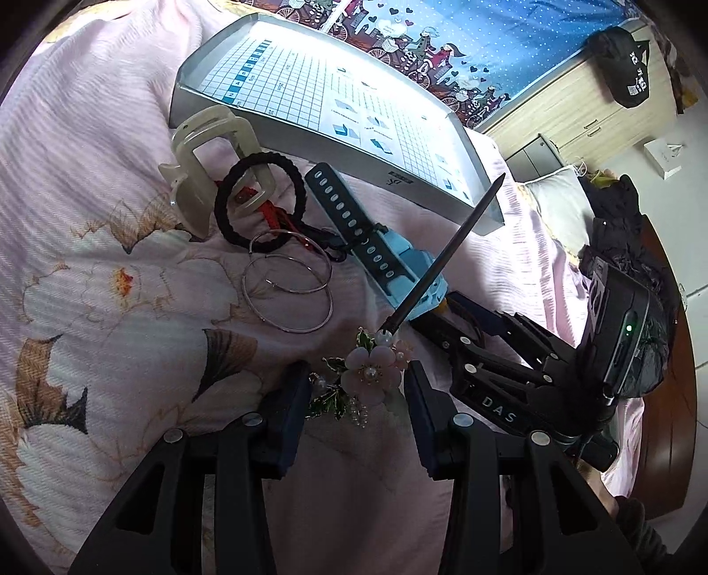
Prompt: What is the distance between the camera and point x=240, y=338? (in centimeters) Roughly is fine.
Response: 11 cm

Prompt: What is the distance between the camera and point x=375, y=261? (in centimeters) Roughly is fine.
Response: 16 cm

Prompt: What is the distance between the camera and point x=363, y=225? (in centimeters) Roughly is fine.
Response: 16 cm

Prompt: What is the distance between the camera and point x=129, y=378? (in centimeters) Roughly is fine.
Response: 7 cm

